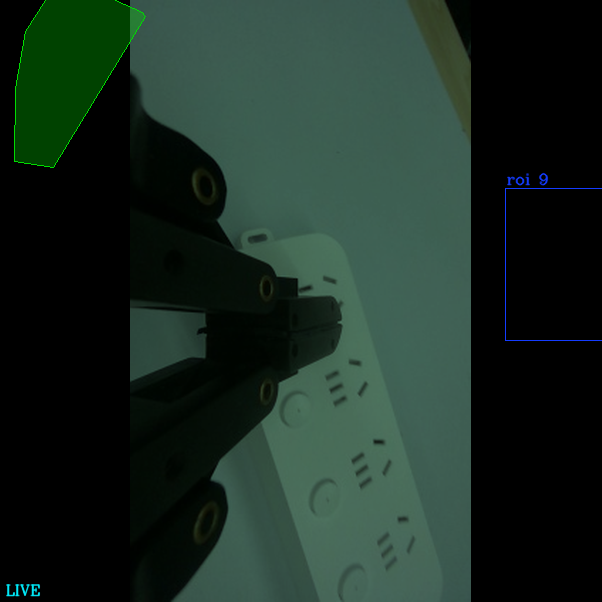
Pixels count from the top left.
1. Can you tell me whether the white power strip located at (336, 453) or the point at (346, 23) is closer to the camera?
The white power strip located at (336, 453)
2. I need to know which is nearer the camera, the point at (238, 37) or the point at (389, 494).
The point at (389, 494)
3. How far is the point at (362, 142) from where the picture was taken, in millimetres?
215 mm
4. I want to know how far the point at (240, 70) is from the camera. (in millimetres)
175 mm
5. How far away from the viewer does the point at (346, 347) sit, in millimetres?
151 mm
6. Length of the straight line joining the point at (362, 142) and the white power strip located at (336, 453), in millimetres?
197 mm
